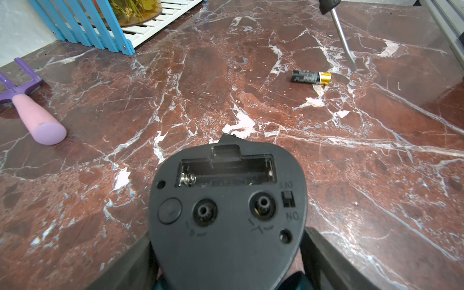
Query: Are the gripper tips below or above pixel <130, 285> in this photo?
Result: above
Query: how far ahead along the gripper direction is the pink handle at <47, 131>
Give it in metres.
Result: 0.10 m
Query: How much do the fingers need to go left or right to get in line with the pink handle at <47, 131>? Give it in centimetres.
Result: left by 19 cm
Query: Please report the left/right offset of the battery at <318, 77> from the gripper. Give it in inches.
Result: right by 5 in
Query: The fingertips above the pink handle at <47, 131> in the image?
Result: no
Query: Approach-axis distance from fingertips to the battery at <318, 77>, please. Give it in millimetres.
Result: 170 mm
